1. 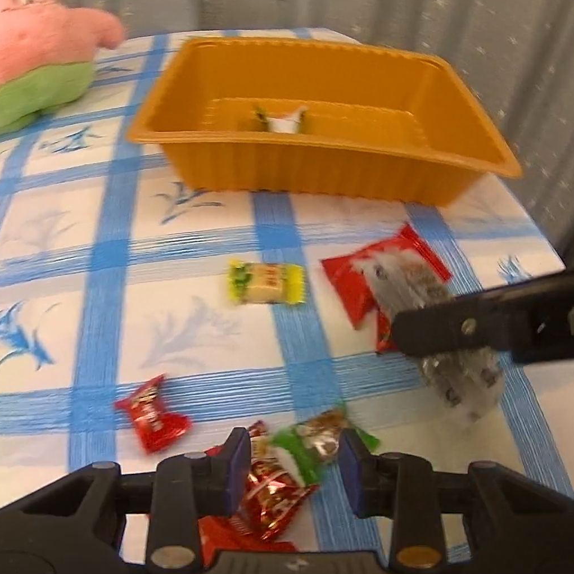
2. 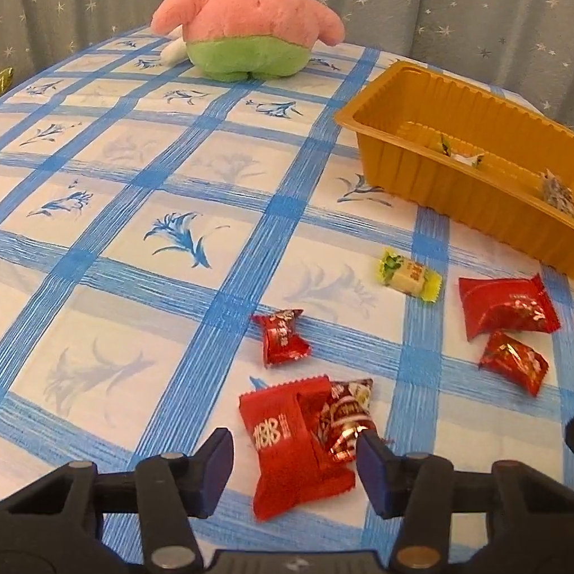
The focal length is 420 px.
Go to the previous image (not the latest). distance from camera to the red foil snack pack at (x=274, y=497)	17.1 cm
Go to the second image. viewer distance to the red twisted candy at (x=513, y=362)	23.0 cm
